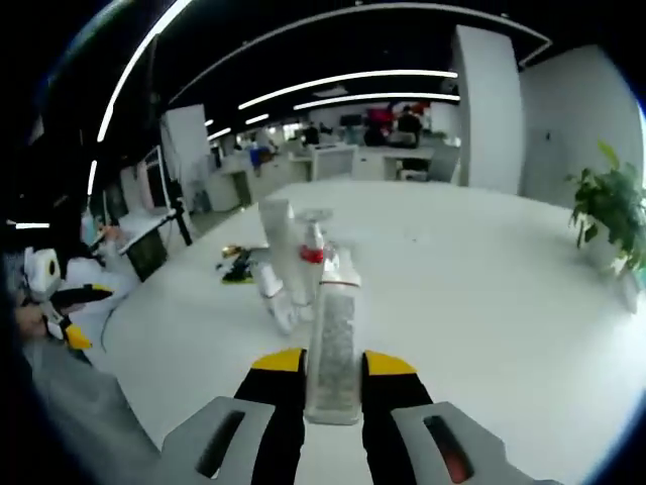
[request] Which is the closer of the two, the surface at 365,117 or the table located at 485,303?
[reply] table located at 485,303
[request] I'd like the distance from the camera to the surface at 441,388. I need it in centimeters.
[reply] 19.0
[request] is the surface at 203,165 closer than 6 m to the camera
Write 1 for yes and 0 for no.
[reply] 1
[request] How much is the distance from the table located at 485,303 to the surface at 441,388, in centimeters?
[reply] 17.1
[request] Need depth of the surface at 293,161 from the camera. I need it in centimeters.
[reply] 248.7
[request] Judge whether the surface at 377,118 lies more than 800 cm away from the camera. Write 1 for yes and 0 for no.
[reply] 0
